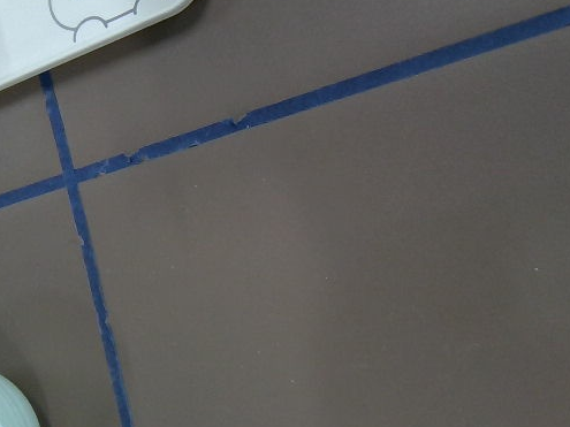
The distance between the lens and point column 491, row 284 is 29.5 cm.
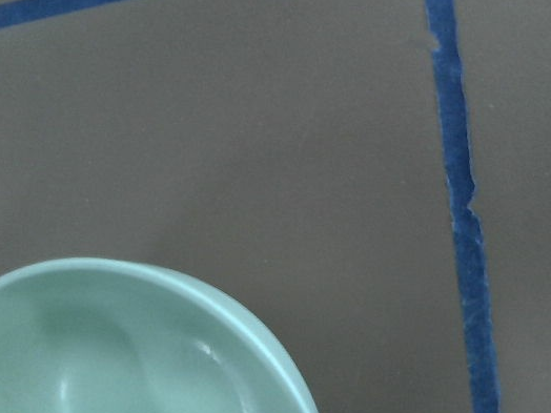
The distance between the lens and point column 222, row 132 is 18.8 cm.
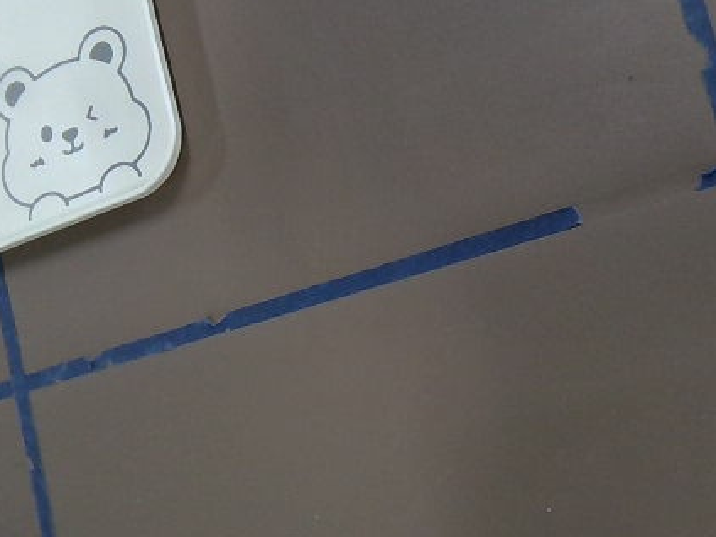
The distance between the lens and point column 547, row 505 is 34.6 cm.
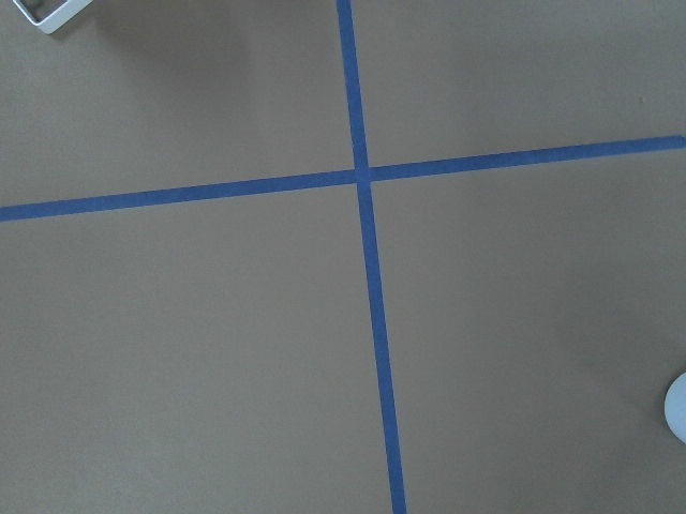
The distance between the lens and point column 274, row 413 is 35.6 cm.
